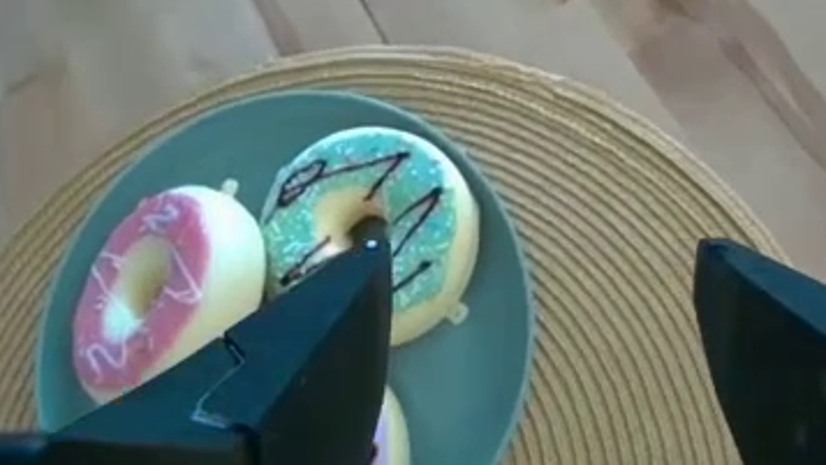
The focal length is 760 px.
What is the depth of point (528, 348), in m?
0.262
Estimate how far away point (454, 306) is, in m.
0.271
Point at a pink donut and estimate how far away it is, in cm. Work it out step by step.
Location: (177, 278)
Edges: (72, 340), (253, 220)
Size in pixels = sqrt((253 - 72)^2 + (340 - 220)^2) = 217 px
Real size ≈ 7.3 cm
Distance from the camera = focal length * real size / size in pixels = 760 * 7.3 / 217 = 25.6 cm
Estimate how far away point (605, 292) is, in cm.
28.6
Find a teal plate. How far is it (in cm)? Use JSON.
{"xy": [459, 373], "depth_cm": 26.9}
